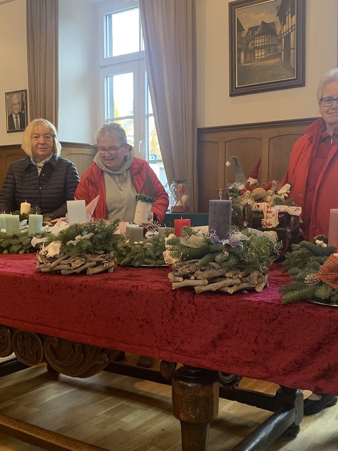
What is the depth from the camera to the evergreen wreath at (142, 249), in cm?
160.4
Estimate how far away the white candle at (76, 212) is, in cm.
181.6
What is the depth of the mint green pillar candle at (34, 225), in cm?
205.3
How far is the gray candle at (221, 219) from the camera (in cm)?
129.7
